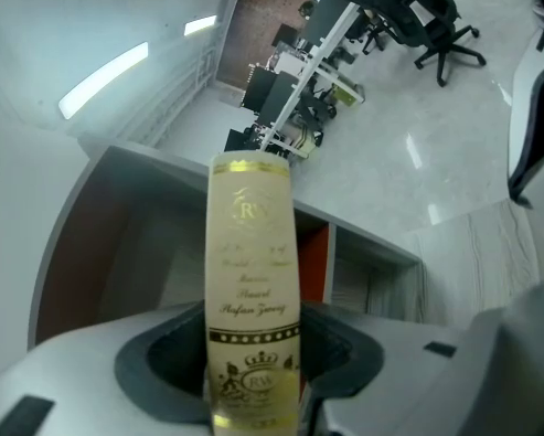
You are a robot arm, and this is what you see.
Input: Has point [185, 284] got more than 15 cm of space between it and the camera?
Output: Yes
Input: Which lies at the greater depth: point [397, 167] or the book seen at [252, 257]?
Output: Point [397, 167] is the more distant one.
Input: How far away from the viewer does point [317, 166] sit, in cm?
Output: Roughly 227.5 cm from the viewpoint.
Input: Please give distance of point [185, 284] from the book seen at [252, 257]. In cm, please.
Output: Approximately 18.9 cm.
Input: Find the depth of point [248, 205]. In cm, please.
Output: Point [248, 205] sits about 9.5 cm away.
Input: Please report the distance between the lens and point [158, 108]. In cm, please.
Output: Depth: 214.8 cm.
